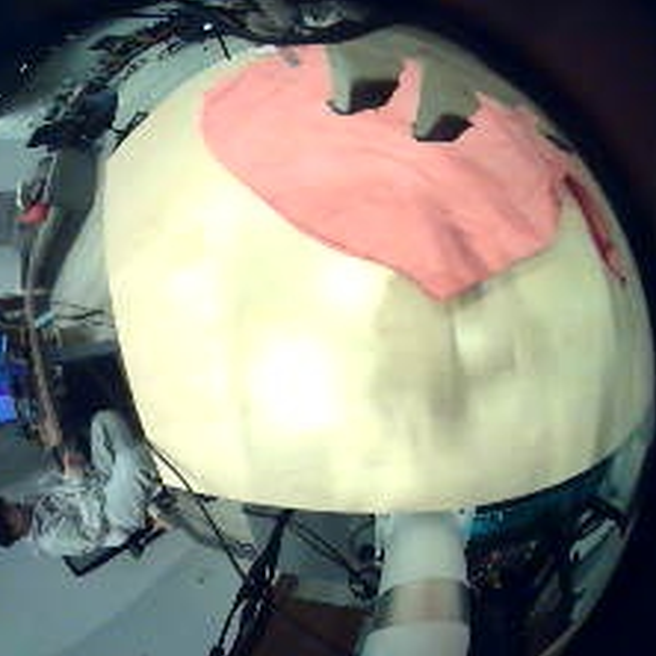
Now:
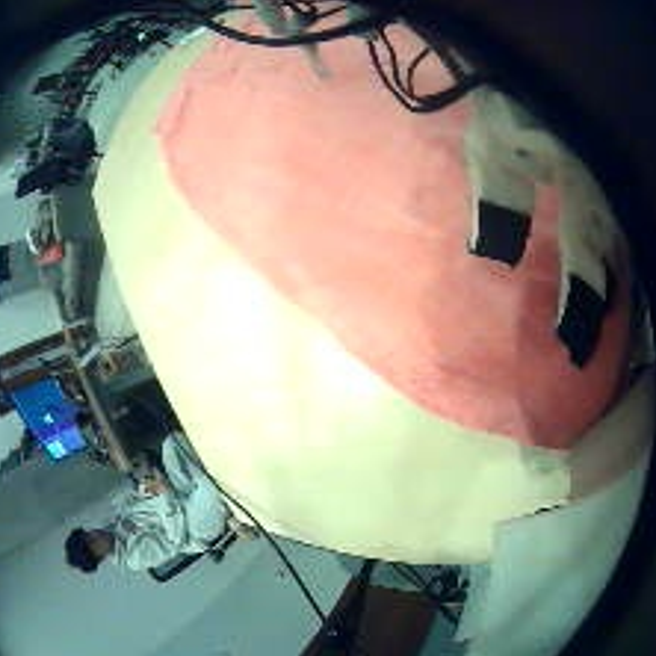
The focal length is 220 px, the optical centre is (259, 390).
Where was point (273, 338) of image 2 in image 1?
[227, 291]
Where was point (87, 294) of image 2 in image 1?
[52, 263]
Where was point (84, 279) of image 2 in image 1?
[54, 247]
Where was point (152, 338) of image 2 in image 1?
[124, 291]
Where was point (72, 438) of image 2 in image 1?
[6, 406]
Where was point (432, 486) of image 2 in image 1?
[334, 413]
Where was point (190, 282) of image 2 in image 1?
[174, 246]
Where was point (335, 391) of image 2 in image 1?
[264, 331]
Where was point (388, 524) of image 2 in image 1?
[300, 459]
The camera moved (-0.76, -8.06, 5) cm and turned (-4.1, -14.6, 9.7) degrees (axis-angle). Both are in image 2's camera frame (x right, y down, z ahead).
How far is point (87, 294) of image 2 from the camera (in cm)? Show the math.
Same point in image 1: (52, 263)
Lens distortion: too large to triangulate
Depth ≈ 283.7 cm
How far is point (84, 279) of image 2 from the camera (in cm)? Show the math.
Same point in image 1: (54, 247)
Lens distortion: too large to triangulate
Depth ≈ 253.7 cm
